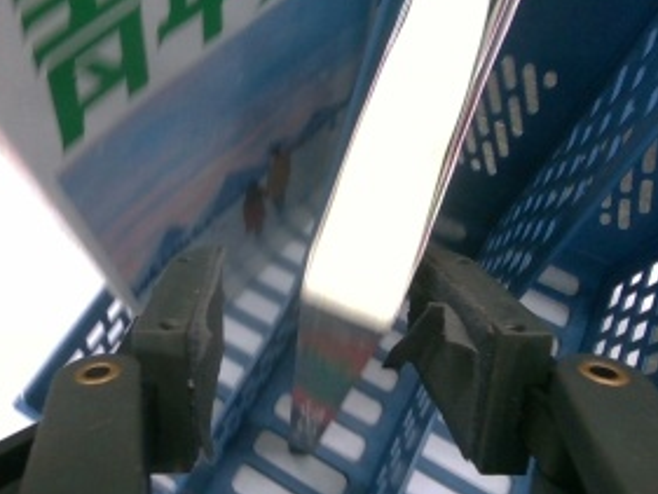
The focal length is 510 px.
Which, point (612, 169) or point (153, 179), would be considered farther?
point (153, 179)

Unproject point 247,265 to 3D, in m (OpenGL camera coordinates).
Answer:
(-0.052, -0.012, -0.318)

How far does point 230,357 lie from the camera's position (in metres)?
0.318

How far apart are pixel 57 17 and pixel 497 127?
24.4 centimetres

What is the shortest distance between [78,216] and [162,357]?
0.118m

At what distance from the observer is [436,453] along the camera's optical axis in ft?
1.008

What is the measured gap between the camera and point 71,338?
0.229 metres

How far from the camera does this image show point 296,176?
0.990 ft

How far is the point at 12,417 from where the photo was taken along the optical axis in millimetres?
289

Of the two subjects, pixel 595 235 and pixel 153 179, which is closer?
pixel 153 179

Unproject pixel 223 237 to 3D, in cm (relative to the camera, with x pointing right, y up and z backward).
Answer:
(-5.7, 0.5, -26.9)

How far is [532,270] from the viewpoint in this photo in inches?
7.75

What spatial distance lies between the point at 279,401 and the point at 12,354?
17.4 centimetres

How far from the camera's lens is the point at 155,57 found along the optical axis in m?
0.159

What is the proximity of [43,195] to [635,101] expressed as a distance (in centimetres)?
19.5

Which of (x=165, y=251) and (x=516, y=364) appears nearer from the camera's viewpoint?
(x=516, y=364)

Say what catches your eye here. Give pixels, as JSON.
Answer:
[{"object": "thin book", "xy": [385, 204]}]

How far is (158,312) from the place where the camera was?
0.254 ft
